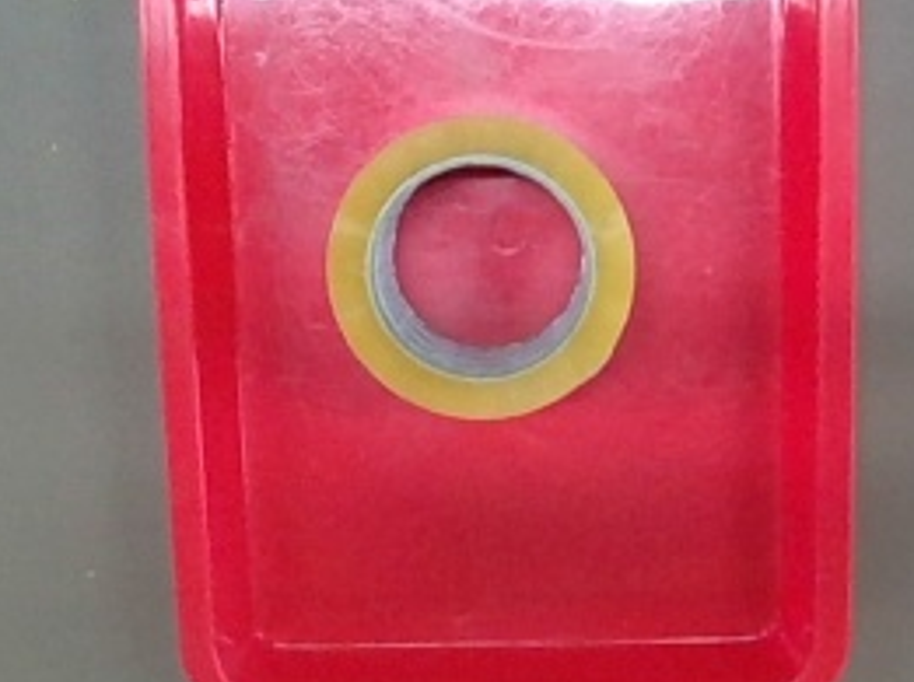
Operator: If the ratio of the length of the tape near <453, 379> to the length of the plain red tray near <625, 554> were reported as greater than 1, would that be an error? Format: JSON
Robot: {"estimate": "yes"}
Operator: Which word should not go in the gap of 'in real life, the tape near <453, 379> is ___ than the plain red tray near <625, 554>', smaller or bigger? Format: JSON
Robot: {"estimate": "bigger"}
